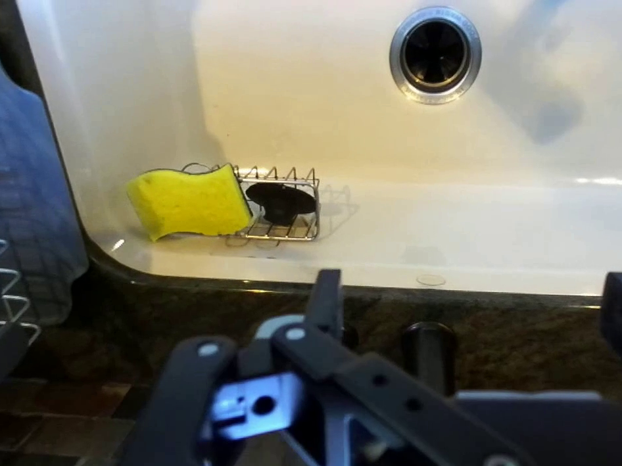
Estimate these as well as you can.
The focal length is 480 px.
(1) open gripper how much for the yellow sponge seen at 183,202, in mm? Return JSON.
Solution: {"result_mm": 66}
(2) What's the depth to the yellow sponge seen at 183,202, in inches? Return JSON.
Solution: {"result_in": 20.4}
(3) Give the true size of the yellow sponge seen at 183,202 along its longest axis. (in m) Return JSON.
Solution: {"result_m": 0.120}
